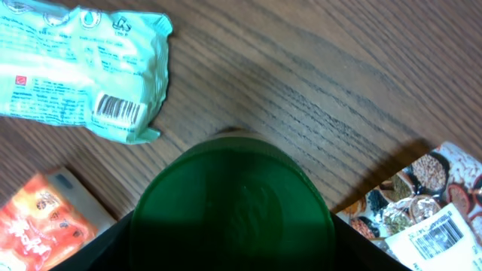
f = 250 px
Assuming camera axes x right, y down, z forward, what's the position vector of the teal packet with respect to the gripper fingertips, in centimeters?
(-8.3, -7.8, 3.6)

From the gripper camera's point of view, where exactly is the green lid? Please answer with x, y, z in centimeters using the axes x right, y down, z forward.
(-0.2, 2.3, 7.0)

